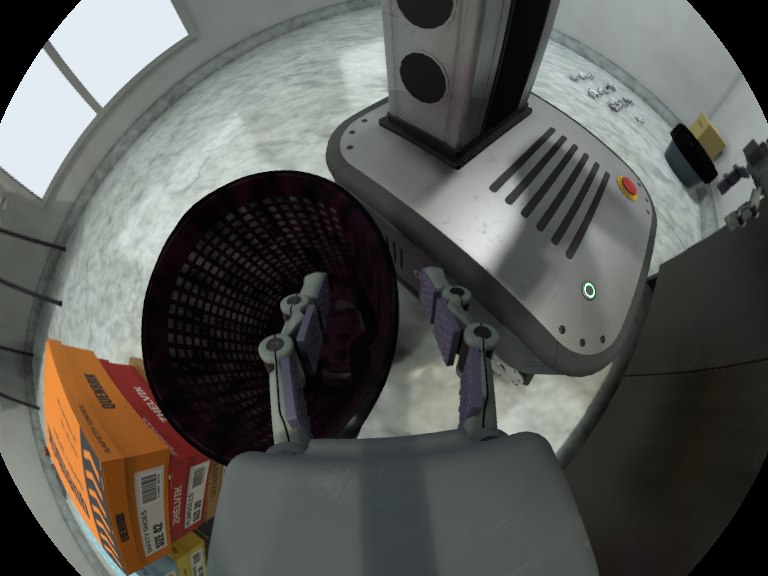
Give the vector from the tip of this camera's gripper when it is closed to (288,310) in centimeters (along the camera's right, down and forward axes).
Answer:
(-4.1, 0.4, -2.7)

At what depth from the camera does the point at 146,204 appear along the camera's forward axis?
0.649 metres

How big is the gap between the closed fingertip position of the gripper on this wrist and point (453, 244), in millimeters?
122

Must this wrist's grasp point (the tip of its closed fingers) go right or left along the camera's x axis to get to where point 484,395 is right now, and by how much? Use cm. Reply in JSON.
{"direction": "right", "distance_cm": 3.6}

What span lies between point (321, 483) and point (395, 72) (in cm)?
31.5

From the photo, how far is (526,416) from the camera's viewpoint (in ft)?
1.266

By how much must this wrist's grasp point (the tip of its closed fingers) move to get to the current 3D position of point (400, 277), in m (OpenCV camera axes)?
(0.030, -0.023, 0.253)

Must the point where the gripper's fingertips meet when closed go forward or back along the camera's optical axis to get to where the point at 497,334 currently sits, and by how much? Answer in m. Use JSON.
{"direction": "back", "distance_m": 0.046}

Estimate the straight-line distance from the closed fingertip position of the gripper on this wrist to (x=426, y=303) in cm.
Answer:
2.9

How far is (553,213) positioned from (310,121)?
74.7 cm

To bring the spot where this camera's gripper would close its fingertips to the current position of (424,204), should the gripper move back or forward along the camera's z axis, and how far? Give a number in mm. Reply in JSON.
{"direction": "forward", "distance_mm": 102}

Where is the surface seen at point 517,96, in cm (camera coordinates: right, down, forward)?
(17.6, -25.2, 23.1)

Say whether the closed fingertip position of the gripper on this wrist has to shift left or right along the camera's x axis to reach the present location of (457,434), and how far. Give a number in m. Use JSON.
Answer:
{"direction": "right", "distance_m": 0.022}

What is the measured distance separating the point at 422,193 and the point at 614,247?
25.0cm

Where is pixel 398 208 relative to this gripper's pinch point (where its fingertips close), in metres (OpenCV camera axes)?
(0.019, -0.086, 0.104)

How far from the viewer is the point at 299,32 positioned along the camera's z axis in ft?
3.580

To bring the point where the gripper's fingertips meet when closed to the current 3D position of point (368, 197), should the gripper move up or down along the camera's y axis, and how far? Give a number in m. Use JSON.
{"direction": "up", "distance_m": 0.102}

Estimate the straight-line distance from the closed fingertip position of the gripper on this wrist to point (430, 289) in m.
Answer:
0.031

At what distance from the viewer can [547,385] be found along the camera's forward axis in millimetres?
399

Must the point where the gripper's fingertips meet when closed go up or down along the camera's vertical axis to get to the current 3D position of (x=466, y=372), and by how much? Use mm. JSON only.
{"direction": "down", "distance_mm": 24}
